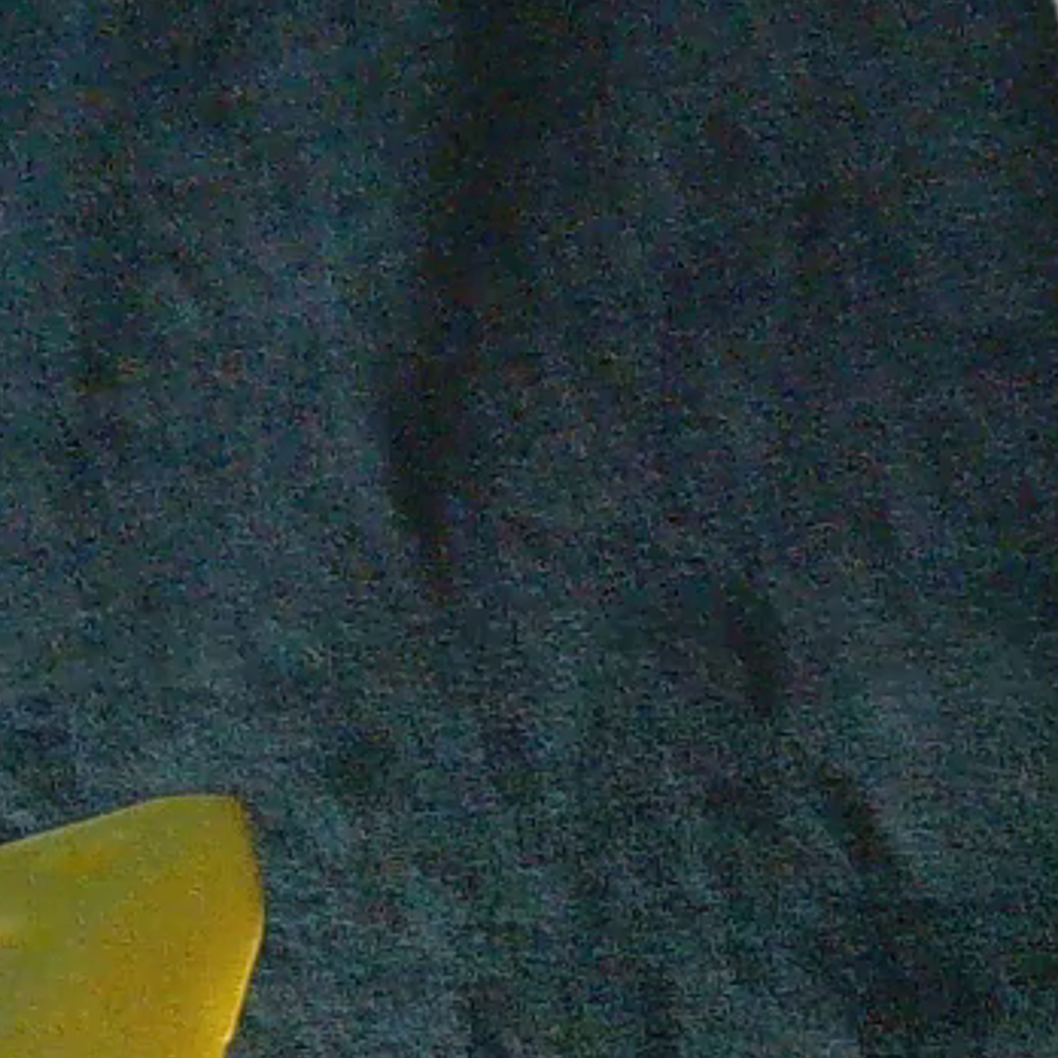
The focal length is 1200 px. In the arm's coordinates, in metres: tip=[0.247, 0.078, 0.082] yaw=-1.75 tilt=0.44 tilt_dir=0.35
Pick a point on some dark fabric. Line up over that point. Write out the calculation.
Dark fabric: at (424, 332)
Where the gripper would land: (838, 626)
Offset right in the image ≈ -0.060 m
Offset up in the image ≈ 0.040 m
Image right, in the arm's axes = (cos(yaw), sin(yaw)) = (cos(-1.75), sin(-1.75)) = (-0.178, -0.984)
Image up, in the arm's axes = (-sin(yaw), cos(yaw)) = (0.984, -0.178)
Move = offset right × image right + offset up × image up = -0.060 × (-0.178, -0.984) + 0.040 × (0.984, -0.178) = (0.050, 0.052) m
New position = tip + move = (0.247, 0.078) + (0.050, 0.052) = (0.297, 0.130) m
Distance to move = √(0.050² + 0.052²) = 0.072 m
Lined up to begin with (within 0.02 m)? 0.072 ≥ 0.02, so no
